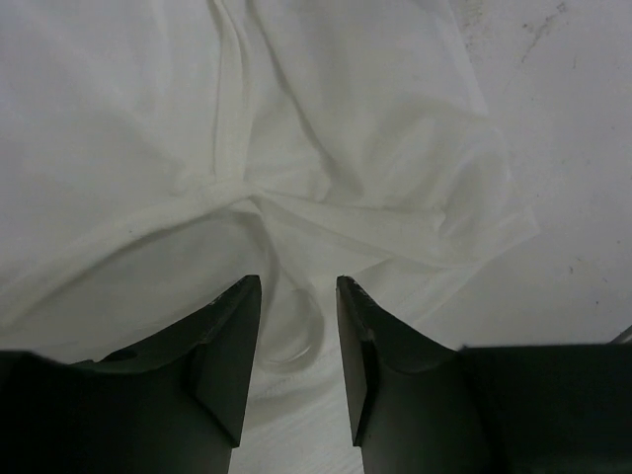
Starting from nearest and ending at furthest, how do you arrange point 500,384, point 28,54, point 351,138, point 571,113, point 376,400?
point 500,384 → point 376,400 → point 28,54 → point 351,138 → point 571,113

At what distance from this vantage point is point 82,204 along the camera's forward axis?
5.35 inches

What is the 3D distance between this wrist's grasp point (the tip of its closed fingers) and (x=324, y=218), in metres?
0.041

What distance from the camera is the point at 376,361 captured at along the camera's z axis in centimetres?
6.9

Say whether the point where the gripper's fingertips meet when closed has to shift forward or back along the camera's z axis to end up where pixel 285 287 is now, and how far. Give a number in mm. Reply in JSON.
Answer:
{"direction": "forward", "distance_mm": 24}

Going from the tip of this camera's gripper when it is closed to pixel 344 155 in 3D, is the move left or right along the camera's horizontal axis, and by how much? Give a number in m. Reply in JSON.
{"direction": "right", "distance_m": 0.021}

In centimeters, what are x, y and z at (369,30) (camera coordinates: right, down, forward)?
(2.9, -9.9, 17.8)

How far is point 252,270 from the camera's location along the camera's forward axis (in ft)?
0.543

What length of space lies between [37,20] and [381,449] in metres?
0.161

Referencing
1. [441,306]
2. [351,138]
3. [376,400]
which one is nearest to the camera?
[376,400]

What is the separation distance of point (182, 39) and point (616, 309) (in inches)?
13.69

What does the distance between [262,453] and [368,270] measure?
99 millimetres

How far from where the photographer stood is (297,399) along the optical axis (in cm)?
18.1

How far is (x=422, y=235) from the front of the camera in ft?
0.669

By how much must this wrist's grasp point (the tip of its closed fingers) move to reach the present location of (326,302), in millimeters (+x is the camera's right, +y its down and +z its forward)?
(13, 12, 34)

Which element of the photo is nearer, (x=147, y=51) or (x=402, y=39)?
(x=147, y=51)

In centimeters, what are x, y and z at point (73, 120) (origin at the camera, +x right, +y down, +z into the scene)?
(-8.2, -4.2, 13.2)

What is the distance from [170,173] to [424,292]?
0.464 ft

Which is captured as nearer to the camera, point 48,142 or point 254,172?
point 48,142

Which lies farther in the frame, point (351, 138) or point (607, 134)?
point (607, 134)

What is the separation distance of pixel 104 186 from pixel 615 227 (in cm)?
33.4

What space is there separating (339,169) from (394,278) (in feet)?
0.210

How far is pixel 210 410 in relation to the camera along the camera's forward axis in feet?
0.268

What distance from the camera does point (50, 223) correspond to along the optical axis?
0.434 ft

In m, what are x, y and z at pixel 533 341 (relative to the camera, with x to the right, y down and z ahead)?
(0.150, 0.066, 0.254)

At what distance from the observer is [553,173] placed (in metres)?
0.246

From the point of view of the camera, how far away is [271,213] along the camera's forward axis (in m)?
0.167
